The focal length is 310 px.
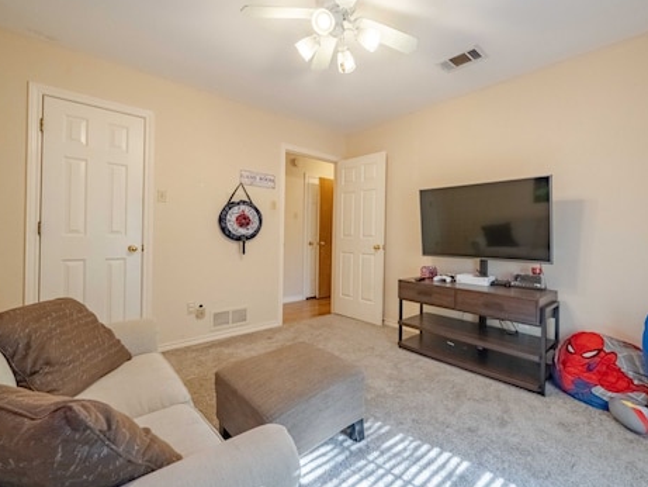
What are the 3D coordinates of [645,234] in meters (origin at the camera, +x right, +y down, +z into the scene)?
(2.18, -0.06, 1.85)

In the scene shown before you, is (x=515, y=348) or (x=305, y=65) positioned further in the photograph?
(x=305, y=65)

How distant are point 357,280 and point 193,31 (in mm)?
2787

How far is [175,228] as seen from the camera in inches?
122

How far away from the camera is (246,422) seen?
1431 millimetres

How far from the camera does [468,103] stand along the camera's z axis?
285 cm

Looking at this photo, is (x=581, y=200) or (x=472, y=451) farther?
(x=581, y=200)

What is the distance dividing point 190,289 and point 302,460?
6.85 ft

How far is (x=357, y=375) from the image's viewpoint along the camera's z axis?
1.57 meters

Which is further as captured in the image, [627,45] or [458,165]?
[458,165]

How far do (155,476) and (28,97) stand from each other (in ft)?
9.47

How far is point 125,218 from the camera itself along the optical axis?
285cm

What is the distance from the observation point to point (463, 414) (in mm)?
1763

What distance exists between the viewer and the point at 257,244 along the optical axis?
3544mm

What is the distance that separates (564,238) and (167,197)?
3.38 metres

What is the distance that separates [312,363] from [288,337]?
1.71m

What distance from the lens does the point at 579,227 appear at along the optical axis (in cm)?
215

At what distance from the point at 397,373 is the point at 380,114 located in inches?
106

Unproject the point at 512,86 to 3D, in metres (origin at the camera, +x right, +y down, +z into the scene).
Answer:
(1.66, -1.37, 2.52)

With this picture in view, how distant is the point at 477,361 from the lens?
2.35m

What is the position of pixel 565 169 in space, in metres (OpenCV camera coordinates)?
(1.91, -0.58, 2.23)

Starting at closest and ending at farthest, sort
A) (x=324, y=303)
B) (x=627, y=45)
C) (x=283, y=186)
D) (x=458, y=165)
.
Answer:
(x=627, y=45)
(x=458, y=165)
(x=283, y=186)
(x=324, y=303)

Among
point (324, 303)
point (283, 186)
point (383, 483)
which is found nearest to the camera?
point (383, 483)
